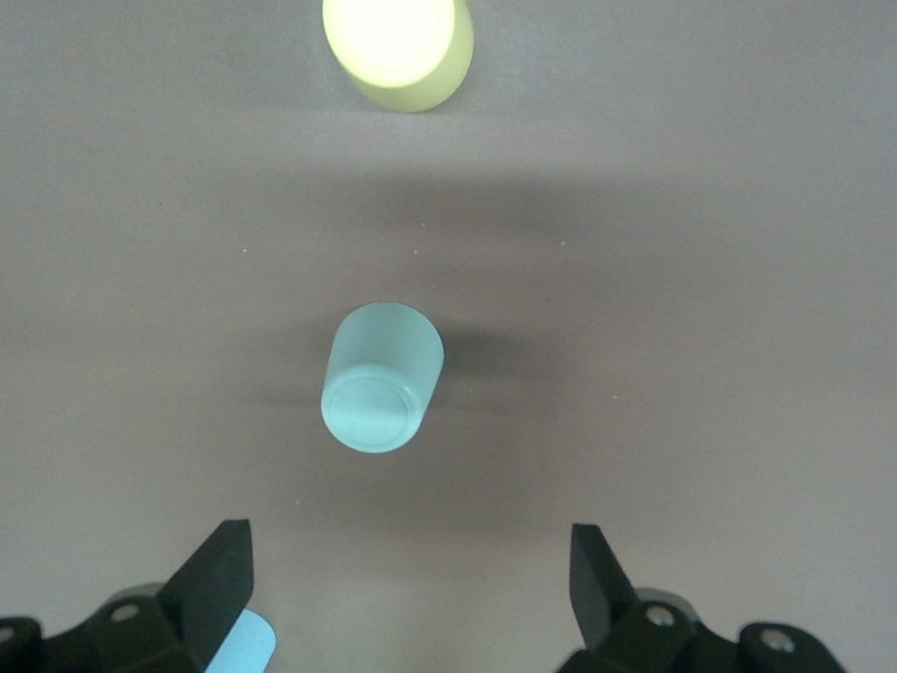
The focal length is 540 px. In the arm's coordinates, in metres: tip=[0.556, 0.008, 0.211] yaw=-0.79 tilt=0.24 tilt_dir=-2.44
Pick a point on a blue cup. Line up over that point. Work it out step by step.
Blue cup: pixel (387, 354)
Going straight down, the gripper lands at: (438, 316)
Offset right in the picture: about -0.026 m
Offset up in the picture: about -0.002 m
Picture right, in the arm's axes = (cos(yaw), sin(yaw)) = (cos(-0.79), sin(-0.79)) = (0.704, -0.710)
Picture up, in the arm's axes = (-sin(yaw), cos(yaw)) = (0.710, 0.704)
Move = offset right * picture right + offset up * picture up = -0.026 * (0.704, -0.710) + (-0.002) * (0.710, 0.704) = (-0.020, 0.017) m
New position = tip + move = (0.556, 0.008) + (-0.020, 0.017) = (0.536, 0.025) m
Distance to move = sqrt((-0.020)^2 + 0.017^2) = 0.026 m
Lined up before the move (within 0.02 m)? 0.026 >= 0.02, so no
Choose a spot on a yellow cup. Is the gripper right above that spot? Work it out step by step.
Yellow cup: pixel (402, 49)
Going straight down, the gripper lands at: (438, 316)
Offset right in the picture: about -0.009 m
Offset up in the picture: about 0.148 m
Picture right, in the arm's axes = (cos(yaw), sin(yaw)) = (cos(-0.79), sin(-0.79)) = (0.704, -0.710)
Picture up, in the arm's axes = (-sin(yaw), cos(yaw)) = (0.710, 0.704)
Move = offset right * picture right + offset up * picture up = -0.009 * (0.704, -0.710) + 0.148 * (0.710, 0.704) = (0.099, 0.111) m
New position = tip + move = (0.556, 0.008) + (0.099, 0.111) = (0.655, 0.119) m
Distance to move = sqrt(0.099^2 + 0.111^2) = 0.149 m
Lined up (within 0.02 m)? 0.149 >= 0.02, so no
